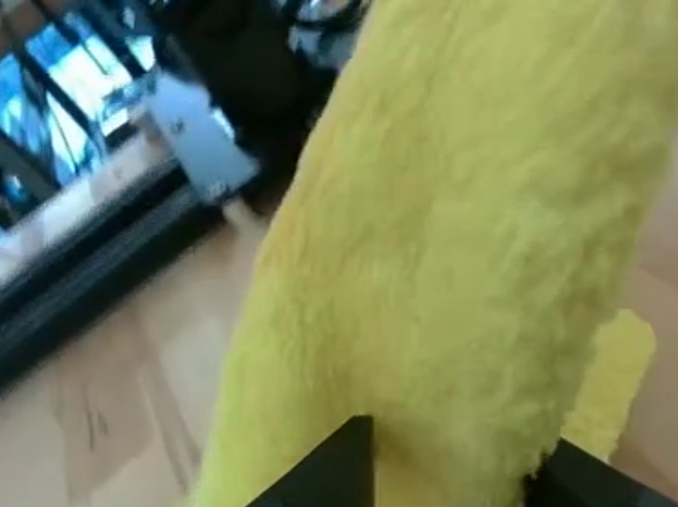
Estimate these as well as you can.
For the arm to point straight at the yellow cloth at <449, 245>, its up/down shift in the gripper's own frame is four centimetres up.
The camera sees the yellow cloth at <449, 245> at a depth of nine centimetres.
